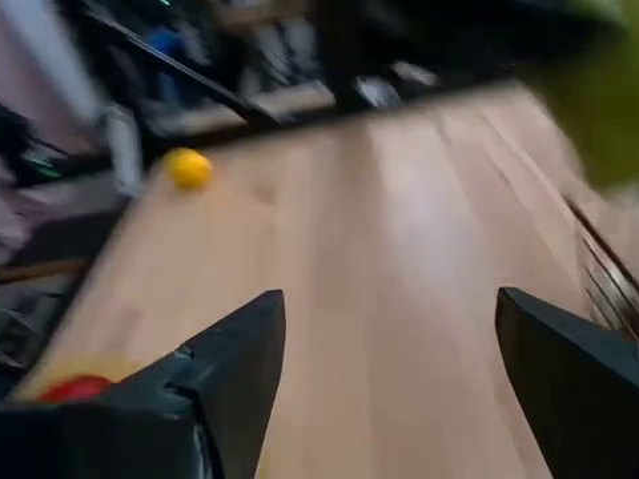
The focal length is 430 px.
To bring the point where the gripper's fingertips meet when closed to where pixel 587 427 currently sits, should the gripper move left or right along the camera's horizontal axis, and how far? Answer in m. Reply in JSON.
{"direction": "right", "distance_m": 0.027}

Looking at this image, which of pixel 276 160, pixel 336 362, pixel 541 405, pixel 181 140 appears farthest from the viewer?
pixel 181 140

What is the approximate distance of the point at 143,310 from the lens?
1.573ft

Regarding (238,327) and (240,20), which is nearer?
(238,327)

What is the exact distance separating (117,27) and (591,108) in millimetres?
686

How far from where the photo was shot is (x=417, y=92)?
0.72m

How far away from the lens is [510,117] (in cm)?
61.8

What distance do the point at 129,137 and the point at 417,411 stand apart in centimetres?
63.8

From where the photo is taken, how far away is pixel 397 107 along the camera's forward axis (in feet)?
2.40

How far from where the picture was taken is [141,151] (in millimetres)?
771

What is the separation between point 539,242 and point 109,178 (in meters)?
0.75

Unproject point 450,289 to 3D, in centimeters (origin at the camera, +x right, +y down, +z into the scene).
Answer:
(12.2, 4.6, 39.5)

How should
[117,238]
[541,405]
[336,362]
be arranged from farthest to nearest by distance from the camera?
[117,238] → [336,362] → [541,405]

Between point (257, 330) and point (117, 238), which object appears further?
point (117, 238)

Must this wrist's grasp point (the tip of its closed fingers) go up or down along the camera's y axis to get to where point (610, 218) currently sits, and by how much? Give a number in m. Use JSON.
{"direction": "up", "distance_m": 0.039}

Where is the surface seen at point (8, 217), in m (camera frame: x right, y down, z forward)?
(-1.742, -0.123, 2.526)

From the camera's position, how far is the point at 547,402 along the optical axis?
0.264 ft

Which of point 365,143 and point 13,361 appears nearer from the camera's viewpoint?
point 13,361

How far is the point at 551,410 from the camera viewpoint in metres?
0.08

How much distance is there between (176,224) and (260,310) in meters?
0.55

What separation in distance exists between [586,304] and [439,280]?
124 millimetres

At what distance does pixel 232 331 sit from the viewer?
8.3 centimetres

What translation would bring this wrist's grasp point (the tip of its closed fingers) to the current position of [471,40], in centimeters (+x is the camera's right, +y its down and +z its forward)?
(5.1, -10.7, 8.1)

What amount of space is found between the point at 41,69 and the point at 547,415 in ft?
11.85

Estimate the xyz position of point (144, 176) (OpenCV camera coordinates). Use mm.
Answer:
(-298, -108, 759)

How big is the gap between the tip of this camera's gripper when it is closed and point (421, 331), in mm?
274

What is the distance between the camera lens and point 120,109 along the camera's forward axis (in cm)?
73.1
